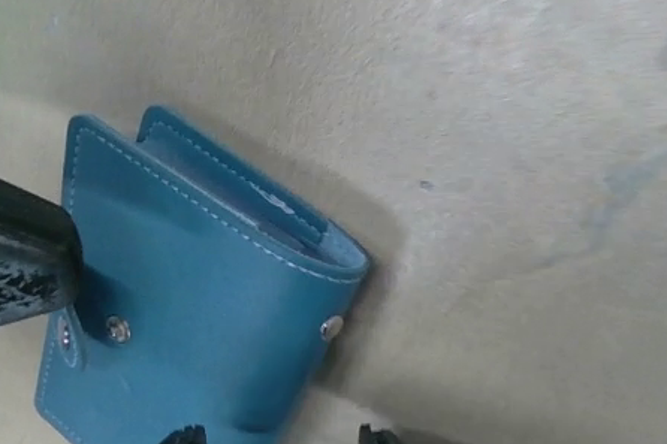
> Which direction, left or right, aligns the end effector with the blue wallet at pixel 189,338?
Left.
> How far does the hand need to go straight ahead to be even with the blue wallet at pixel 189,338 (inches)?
Approx. 0.8 in.
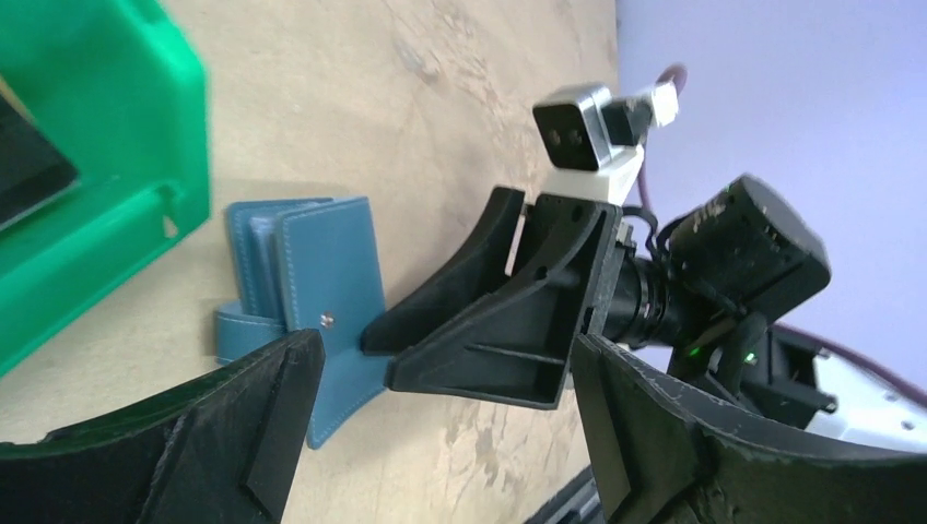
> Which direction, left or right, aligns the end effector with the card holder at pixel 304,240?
Left.
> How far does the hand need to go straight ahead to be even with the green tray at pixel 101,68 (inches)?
Approx. 1.4 in.
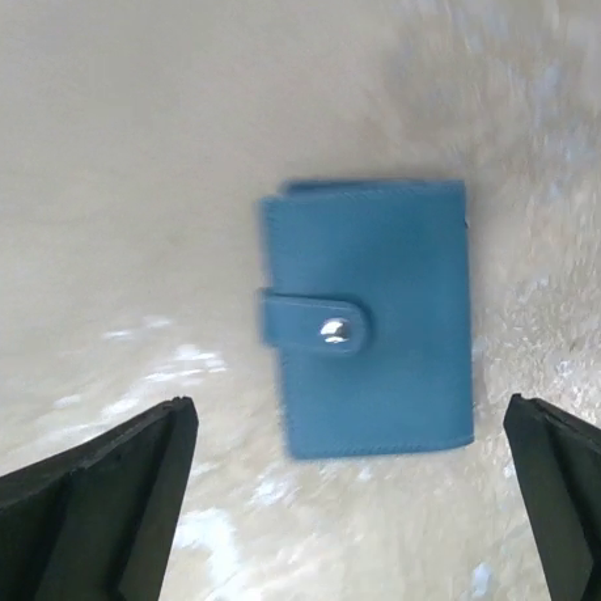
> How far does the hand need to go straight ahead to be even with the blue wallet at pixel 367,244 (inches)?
Approx. 3.2 in.
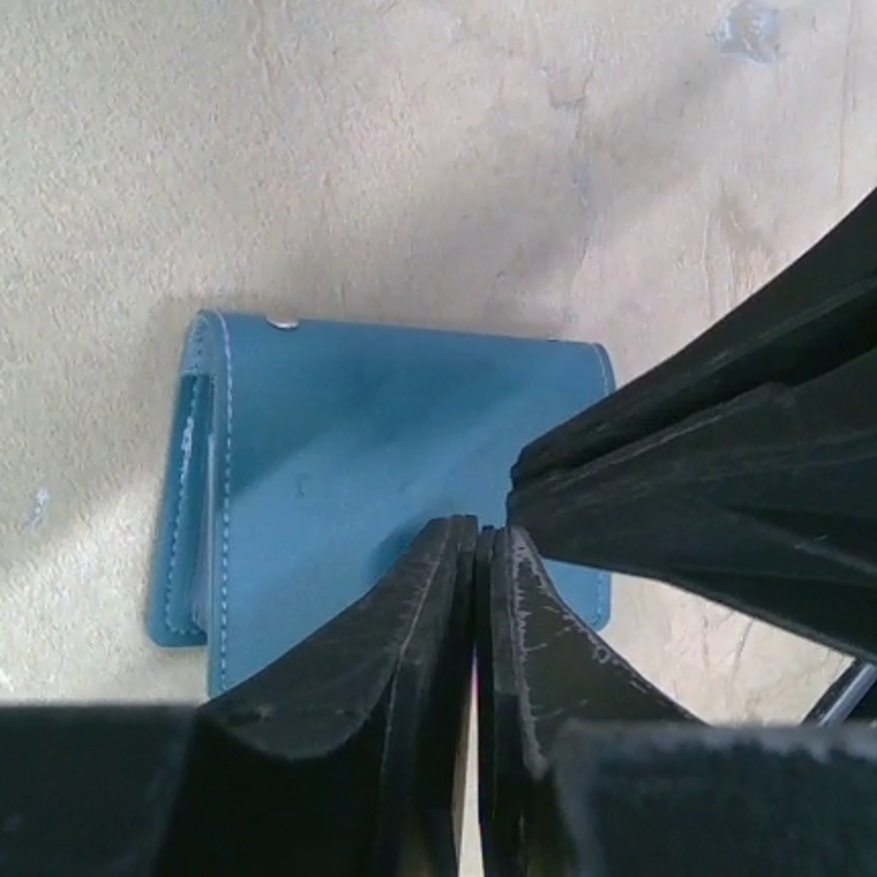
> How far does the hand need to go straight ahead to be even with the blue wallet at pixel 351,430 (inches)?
Approx. 1.7 in.
